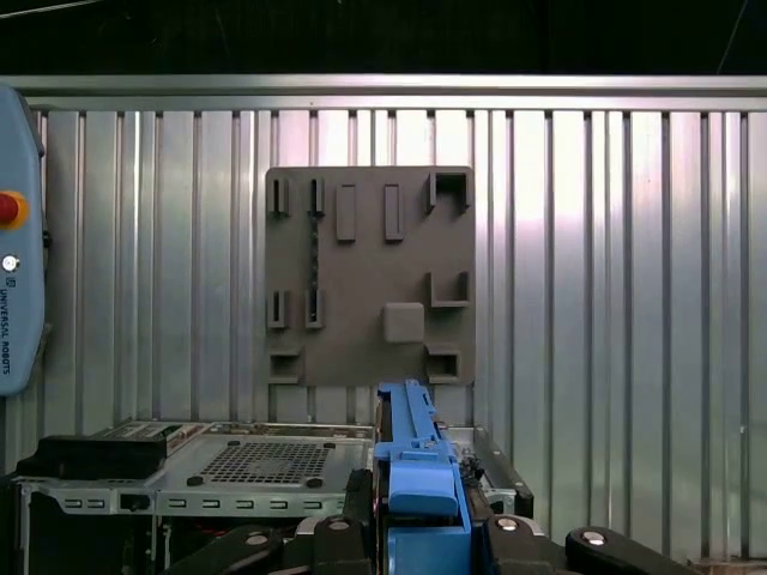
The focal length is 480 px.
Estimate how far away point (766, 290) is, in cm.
47.4
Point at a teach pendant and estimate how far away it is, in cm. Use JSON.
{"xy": [18, 240], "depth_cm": 43.7}
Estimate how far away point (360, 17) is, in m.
1.30
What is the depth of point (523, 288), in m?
0.48
